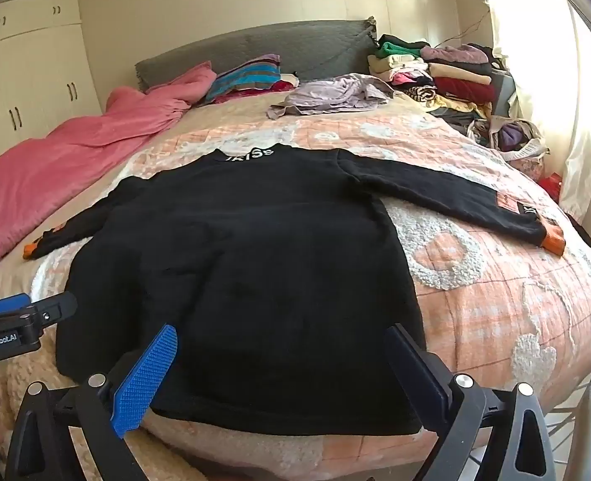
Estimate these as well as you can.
Question: In this image, which is closer: the spot at (x=408, y=59) or the spot at (x=364, y=275)?
Answer: the spot at (x=364, y=275)

Question: I'd like the distance from the camera to the spot at (x=453, y=426). Give it in centimeters.
Answer: 4.4 cm

Question: Need to know the nearer one: the spot at (x=273, y=319) or the spot at (x=424, y=408).
Answer: the spot at (x=424, y=408)

Question: Depth reading at the spot at (x=431, y=436) (centimeters)?
Answer: 14.6 cm

Question: Distance of the spot at (x=491, y=295) from the lens (centimeters)?
Answer: 18.5 cm

